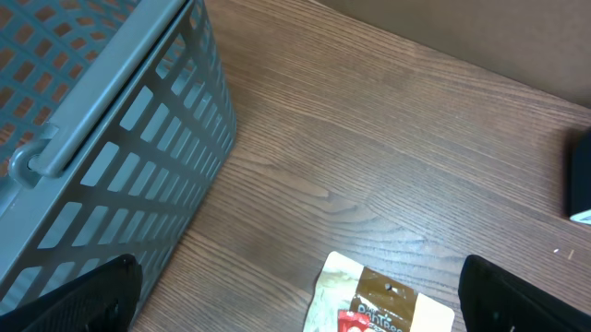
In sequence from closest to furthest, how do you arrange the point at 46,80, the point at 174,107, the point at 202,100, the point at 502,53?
the point at 174,107
the point at 202,100
the point at 46,80
the point at 502,53

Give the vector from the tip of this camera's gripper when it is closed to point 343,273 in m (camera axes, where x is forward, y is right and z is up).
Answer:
(0.265, 0.058, -0.095)

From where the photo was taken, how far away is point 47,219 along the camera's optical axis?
0.440 feet

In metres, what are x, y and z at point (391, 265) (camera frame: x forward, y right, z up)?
(0.365, 0.115, -0.120)

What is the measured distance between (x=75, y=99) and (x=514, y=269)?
0.455 m

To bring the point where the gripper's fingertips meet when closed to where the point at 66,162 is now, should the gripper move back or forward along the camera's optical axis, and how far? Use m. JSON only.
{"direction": "forward", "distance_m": 0.040}

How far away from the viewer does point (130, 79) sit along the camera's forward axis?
0.498 feet

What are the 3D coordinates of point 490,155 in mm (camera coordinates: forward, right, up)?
(393, 257, 15)

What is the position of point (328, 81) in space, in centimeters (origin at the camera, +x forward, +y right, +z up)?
(42.8, 4.5, 12.2)

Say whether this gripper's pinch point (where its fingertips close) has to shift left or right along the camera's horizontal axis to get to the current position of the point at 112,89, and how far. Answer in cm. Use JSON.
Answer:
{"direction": "left", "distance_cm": 8.6}

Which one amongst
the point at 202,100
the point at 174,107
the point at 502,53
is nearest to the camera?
the point at 174,107

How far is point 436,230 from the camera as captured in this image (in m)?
0.373

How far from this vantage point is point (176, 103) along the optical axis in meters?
0.213

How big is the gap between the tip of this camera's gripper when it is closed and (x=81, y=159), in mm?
116

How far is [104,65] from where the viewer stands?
0.144 meters

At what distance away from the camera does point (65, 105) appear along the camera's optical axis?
0.455 ft

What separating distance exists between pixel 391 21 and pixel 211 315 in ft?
1.522

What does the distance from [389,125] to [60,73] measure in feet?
1.343

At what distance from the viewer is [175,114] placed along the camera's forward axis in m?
0.221

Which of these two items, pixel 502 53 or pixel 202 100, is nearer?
pixel 202 100

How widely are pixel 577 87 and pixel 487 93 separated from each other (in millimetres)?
100

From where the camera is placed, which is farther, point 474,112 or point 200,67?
point 474,112

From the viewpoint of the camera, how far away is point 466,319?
8.8cm

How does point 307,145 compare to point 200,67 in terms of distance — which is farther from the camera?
point 307,145

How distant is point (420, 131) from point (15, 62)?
46.7 centimetres

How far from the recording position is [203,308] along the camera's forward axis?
36.0 cm

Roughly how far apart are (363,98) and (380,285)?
0.808ft
